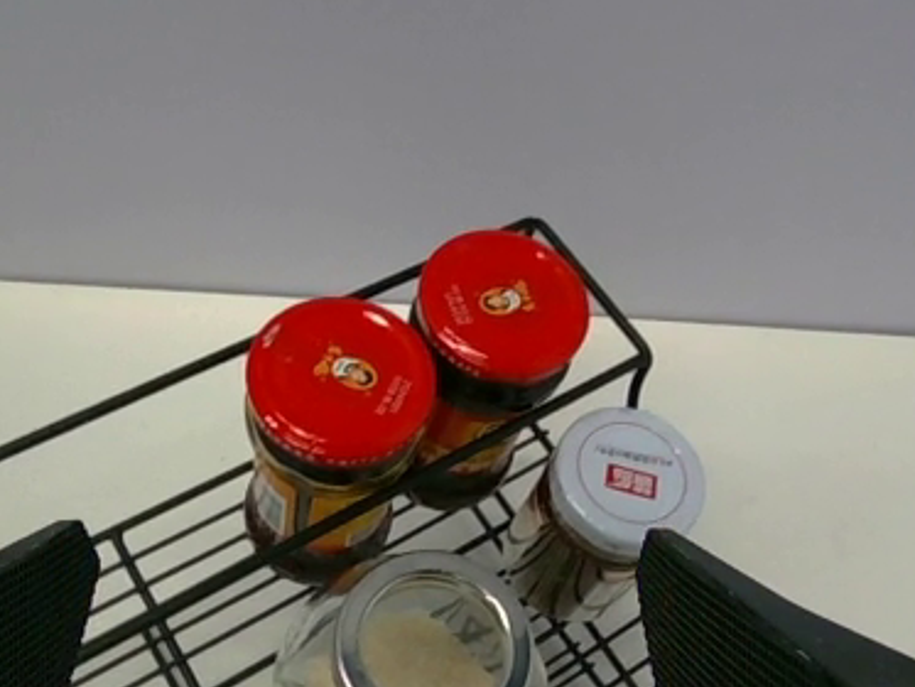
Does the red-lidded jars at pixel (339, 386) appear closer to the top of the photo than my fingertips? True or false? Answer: True.
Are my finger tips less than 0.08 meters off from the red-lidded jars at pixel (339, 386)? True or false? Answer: False.
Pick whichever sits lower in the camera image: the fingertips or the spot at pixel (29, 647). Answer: The spot at pixel (29, 647).
